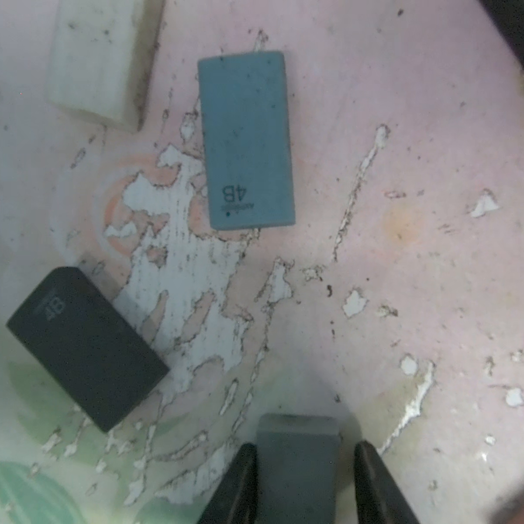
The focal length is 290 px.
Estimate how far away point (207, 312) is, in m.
0.094
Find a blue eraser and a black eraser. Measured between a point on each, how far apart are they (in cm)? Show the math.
Blue eraser: at (242, 81), depth ≈ 8.0 cm
Black eraser: at (67, 324), depth ≈ 8.7 cm
Gap across the image ≈ 8.2 cm
Depth gap = 8.7 - 8.0 = 0.7 cm
Total distance = √(gap across the image² + depth gap²) = √(8.2² + 0.7²) = 8.2 cm
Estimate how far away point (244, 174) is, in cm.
8.1
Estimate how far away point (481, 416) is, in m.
0.091
